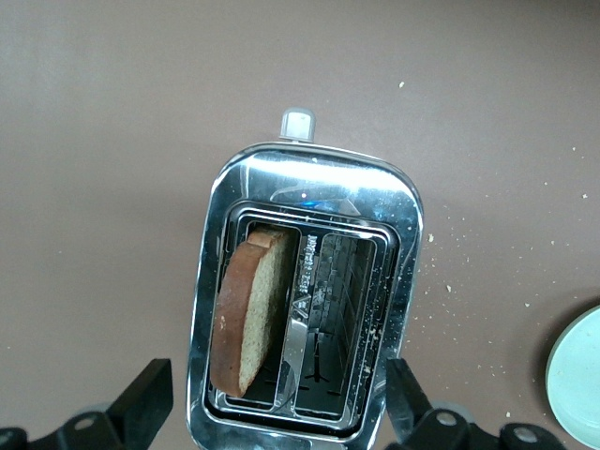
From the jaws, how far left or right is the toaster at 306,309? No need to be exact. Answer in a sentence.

I need to move sideways to line up with the toaster at 306,309, and the move is 12 mm right.

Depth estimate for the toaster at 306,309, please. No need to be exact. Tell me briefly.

The toaster at 306,309 is at a depth of 252 mm.

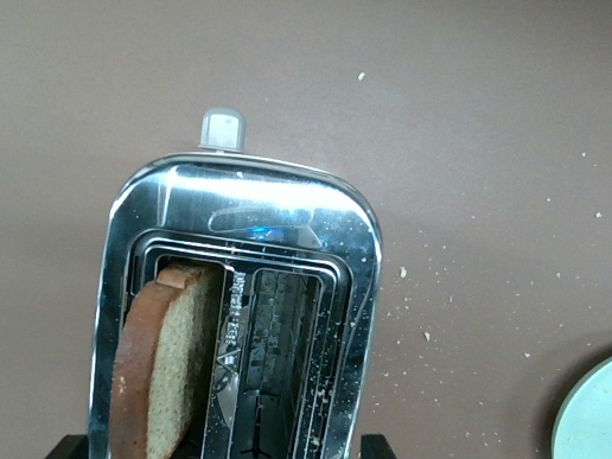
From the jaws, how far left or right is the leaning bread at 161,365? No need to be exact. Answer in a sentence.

I need to move sideways to line up with the leaning bread at 161,365, and the move is 34 mm left.

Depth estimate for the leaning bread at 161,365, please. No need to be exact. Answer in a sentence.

The leaning bread at 161,365 is at a depth of 218 mm.

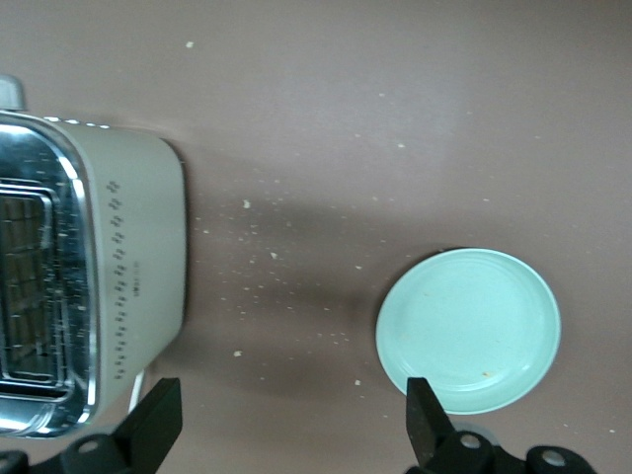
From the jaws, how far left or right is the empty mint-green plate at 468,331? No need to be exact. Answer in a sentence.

I need to move sideways to line up with the empty mint-green plate at 468,331, and the move is 184 mm right.

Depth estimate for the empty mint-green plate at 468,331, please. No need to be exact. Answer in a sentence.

The empty mint-green plate at 468,331 is at a depth of 443 mm.

